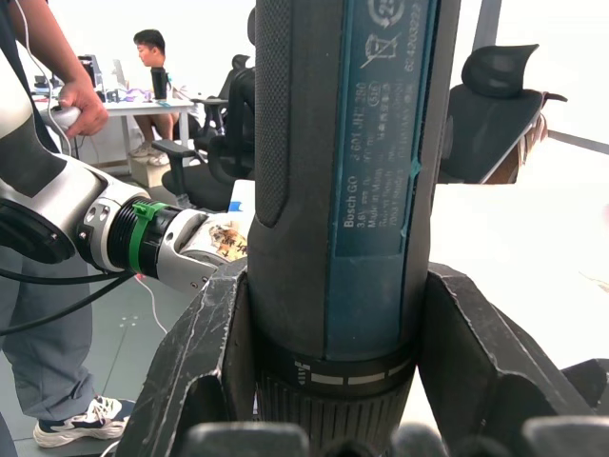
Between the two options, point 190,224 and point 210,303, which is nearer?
point 210,303

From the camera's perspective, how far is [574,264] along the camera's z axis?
16.56 inches

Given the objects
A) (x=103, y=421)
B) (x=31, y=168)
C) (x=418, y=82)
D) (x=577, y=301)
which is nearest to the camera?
(x=418, y=82)

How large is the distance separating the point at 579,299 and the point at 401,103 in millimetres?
396

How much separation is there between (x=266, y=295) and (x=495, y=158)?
3.999ft

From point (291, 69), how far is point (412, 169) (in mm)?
25

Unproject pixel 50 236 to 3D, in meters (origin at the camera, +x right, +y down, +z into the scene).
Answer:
(-0.170, 0.009, 0.245)

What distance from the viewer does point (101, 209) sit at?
250 millimetres

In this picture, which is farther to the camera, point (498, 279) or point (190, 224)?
point (498, 279)

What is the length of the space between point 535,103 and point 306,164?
135.4 cm

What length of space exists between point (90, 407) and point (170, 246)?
41.34 inches

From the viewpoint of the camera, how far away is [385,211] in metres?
0.062

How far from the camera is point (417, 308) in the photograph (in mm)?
74

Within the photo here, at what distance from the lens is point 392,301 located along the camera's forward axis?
68mm

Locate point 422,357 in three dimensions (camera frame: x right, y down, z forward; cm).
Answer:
(2.5, 2.9, 8.0)

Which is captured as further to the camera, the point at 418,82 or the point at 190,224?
the point at 190,224

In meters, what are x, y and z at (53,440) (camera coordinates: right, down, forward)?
(-0.699, 0.599, 1.013)

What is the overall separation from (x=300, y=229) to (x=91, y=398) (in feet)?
4.038

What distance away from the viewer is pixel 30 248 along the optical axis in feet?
0.816

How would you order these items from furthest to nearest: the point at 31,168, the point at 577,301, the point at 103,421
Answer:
the point at 103,421
the point at 577,301
the point at 31,168

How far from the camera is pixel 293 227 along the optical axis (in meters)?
0.064

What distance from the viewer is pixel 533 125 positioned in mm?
1158

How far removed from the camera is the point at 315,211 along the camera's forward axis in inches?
2.43
